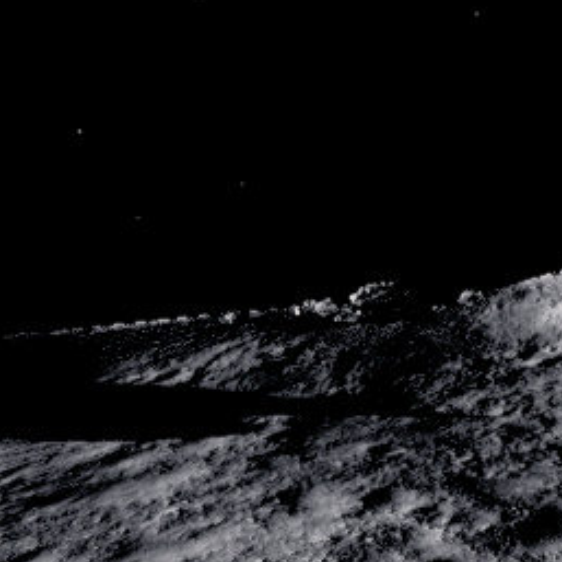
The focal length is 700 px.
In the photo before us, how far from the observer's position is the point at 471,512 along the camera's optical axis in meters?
7.29

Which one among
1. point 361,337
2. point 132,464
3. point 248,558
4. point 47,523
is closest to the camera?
point 248,558

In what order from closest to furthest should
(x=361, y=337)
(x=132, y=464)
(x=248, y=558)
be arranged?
(x=248, y=558), (x=132, y=464), (x=361, y=337)

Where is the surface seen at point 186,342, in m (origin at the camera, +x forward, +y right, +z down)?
(20.51, -2.86, 1.94)

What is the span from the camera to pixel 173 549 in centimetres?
667

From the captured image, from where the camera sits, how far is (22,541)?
23.7ft

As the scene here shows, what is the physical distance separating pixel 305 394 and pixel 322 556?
846 cm

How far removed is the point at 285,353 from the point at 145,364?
374cm

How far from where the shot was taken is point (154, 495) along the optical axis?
866 centimetres

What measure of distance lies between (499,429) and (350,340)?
7844 mm

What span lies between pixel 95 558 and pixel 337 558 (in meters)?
2.39

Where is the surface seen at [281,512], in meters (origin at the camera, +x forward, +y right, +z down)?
(7.72, -0.02, 2.66)

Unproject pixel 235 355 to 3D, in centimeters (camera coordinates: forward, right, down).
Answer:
(1805, -126, 205)

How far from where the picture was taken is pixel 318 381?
51.3ft

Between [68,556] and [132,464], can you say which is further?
[132,464]

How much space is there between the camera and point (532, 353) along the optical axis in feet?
53.1

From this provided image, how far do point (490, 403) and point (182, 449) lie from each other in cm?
556

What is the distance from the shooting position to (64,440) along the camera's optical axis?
12.5m

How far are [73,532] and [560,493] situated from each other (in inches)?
213

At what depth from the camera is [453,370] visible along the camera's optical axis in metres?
15.5

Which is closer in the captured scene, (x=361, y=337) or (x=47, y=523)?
(x=47, y=523)

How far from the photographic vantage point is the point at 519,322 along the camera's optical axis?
1873 centimetres
